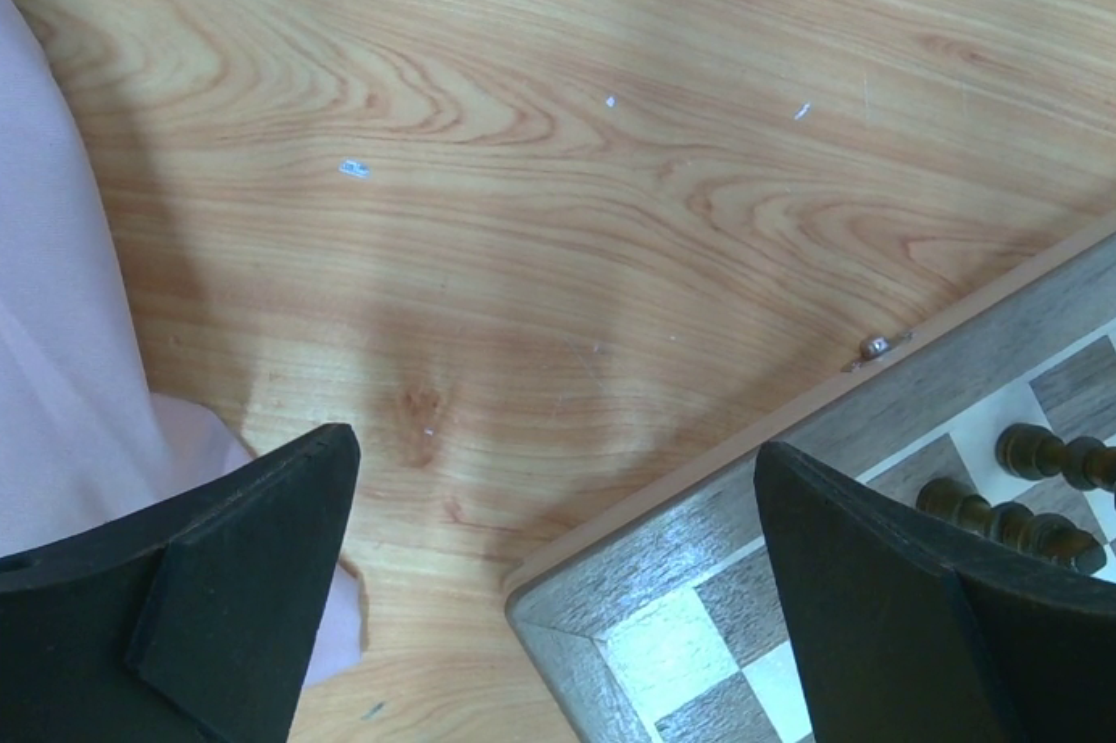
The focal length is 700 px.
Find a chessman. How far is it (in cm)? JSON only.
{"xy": [1044, 534], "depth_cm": 16.9}
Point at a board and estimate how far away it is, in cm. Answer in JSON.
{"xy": [641, 610], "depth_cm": 20.5}
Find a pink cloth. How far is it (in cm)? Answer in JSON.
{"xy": [18, 432], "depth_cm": 15.6}
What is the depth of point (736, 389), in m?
0.23
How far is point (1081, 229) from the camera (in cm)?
24.0
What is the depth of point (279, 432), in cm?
21.5
